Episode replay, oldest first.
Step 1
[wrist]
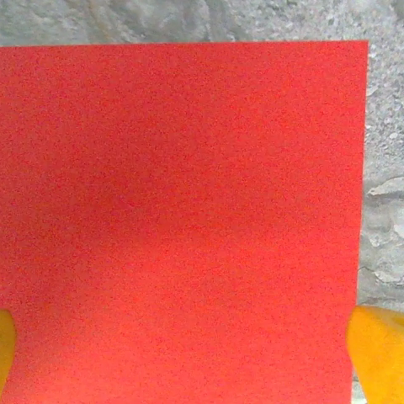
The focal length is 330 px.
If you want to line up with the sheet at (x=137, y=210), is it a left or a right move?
Left for the sheet at (x=137, y=210).
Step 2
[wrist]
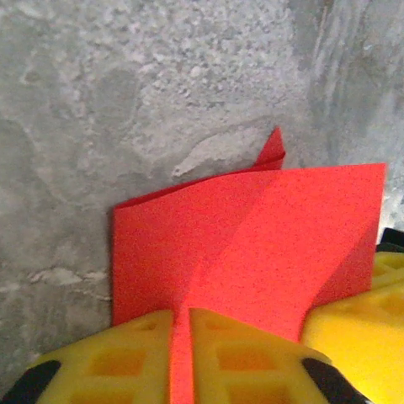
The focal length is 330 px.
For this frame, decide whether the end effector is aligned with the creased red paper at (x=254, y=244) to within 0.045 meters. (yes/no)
yes
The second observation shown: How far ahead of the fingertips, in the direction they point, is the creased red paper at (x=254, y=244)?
The creased red paper at (x=254, y=244): 0.017 meters.
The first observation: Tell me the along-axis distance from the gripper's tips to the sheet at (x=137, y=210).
0.041 meters.
